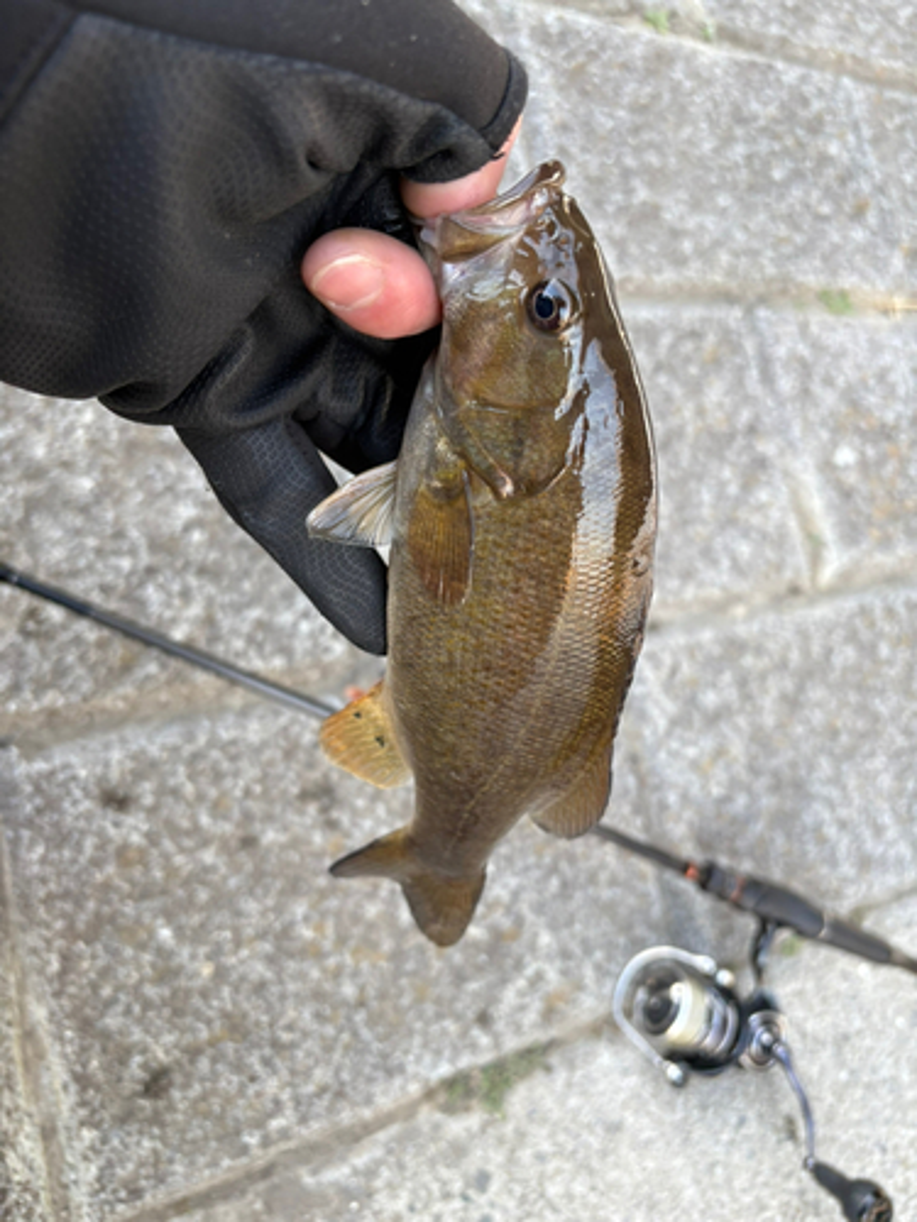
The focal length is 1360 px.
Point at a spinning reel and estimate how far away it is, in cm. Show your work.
Position in the image: (722, 1039)
Opposite edges: (639, 954), (891, 1220)
Size in pixels = √((891 − 639)² + (1220 − 954)²) = 366 px
Real size ≈ 14.0 cm
Distance from the camera = focal length × real size / size in pixels = 1360 × 14.0 / 366 = 52.0 cm
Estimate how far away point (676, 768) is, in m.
0.579
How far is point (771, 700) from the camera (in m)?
0.608
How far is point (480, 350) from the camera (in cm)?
38.1
